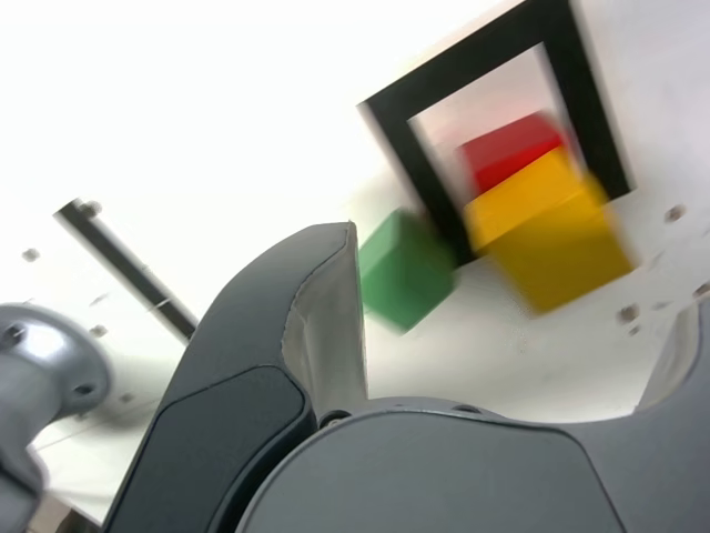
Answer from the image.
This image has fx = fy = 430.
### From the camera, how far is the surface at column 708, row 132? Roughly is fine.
Around 20cm

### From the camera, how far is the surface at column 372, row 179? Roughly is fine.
Around 23cm

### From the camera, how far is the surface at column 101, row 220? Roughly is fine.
Around 26cm

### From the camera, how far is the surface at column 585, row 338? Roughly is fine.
Around 27cm

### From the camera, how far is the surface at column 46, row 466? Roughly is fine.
Around 42cm

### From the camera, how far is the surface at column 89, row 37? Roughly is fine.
Around 20cm

